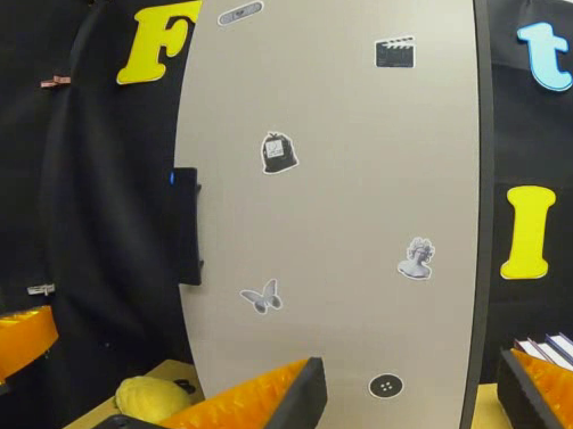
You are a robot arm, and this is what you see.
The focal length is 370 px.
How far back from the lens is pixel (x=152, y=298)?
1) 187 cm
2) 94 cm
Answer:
2
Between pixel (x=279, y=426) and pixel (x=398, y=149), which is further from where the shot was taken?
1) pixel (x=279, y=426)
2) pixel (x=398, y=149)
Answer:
2
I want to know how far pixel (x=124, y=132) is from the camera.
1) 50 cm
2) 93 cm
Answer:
2
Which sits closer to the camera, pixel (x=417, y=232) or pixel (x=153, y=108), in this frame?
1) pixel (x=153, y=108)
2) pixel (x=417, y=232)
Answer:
2
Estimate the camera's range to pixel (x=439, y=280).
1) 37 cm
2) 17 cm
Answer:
1
